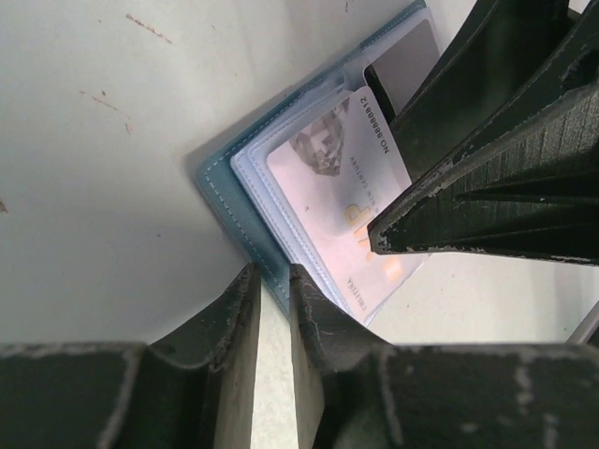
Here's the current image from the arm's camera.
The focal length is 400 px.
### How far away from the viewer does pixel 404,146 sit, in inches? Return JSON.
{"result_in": 6.9}

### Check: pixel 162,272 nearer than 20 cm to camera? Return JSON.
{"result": true}

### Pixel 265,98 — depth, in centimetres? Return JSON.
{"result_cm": 15.3}

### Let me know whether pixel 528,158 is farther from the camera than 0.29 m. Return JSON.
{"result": false}

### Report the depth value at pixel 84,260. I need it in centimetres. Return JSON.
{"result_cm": 11.5}

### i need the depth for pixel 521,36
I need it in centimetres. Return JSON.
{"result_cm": 14.5}

